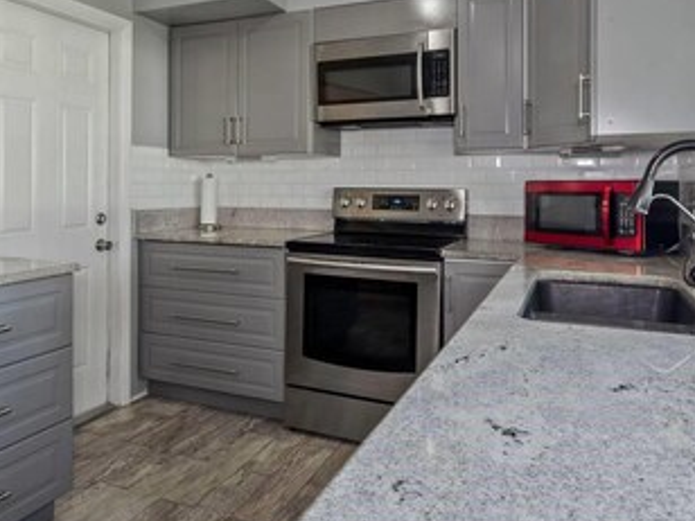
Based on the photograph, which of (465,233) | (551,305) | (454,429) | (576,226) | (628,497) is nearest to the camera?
(628,497)

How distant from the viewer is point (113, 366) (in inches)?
125

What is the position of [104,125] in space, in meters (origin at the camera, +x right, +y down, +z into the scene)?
(-1.29, -0.73, 3.02)

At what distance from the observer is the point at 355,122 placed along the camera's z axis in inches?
115

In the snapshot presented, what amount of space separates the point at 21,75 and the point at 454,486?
2734 mm

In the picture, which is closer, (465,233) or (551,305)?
(551,305)

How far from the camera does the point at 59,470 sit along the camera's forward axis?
6.92ft

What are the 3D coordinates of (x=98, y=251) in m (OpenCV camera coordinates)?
(-1.29, -0.07, 3.04)

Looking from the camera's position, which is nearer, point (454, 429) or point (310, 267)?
point (454, 429)

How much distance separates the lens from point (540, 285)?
70.9 inches

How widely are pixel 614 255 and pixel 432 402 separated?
1775 millimetres

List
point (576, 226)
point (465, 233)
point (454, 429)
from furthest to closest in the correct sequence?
point (465, 233), point (576, 226), point (454, 429)

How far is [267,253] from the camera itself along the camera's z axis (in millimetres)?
2852

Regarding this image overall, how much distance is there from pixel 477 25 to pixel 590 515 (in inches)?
97.9

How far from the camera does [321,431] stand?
9.31 feet

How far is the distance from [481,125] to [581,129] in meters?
0.54

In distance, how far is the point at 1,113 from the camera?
249cm

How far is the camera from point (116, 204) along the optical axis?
3.07 meters

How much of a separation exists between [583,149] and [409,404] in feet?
7.01

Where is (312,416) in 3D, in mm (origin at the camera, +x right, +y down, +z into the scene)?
(-161, 698, 2840)

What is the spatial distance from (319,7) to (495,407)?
2.63 metres

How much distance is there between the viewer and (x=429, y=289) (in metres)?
2.52
